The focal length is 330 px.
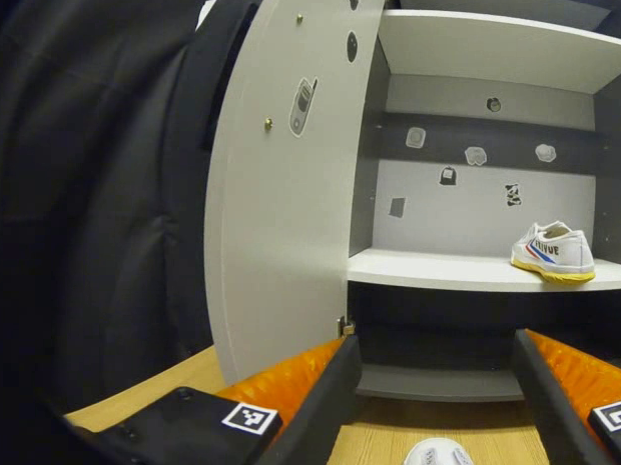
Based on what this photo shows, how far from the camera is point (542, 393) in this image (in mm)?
81

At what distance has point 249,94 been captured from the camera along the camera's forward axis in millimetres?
171

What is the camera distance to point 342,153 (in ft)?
1.112

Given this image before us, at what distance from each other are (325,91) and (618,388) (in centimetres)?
30.9

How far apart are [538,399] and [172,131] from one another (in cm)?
103.2

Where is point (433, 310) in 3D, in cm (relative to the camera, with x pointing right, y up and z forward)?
(23.9, -18.9, 60.9)

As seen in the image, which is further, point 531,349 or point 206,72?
point 206,72

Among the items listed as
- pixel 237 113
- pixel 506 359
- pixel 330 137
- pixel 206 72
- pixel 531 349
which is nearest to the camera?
pixel 531 349

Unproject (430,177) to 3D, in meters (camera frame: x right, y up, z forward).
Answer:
(0.240, 0.127, 0.605)

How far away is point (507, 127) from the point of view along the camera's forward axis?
0.525 metres

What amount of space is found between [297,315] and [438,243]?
0.446 meters

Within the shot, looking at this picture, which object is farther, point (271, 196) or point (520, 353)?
point (271, 196)

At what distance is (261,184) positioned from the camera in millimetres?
205

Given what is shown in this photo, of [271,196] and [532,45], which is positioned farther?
[532,45]

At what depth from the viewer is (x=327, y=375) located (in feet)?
0.410

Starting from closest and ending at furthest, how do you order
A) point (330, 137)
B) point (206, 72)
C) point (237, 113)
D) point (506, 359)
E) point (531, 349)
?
point (531, 349) → point (237, 113) → point (330, 137) → point (506, 359) → point (206, 72)

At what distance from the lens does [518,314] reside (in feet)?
1.783

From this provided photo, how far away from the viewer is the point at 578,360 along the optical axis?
8.6 centimetres

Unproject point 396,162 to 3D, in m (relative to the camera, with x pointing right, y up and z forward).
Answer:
(0.173, 0.164, 0.626)

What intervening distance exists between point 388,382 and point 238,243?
0.358 m

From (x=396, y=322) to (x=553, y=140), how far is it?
0.560m

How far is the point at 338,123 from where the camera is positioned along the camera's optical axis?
0.314m

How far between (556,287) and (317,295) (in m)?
0.278
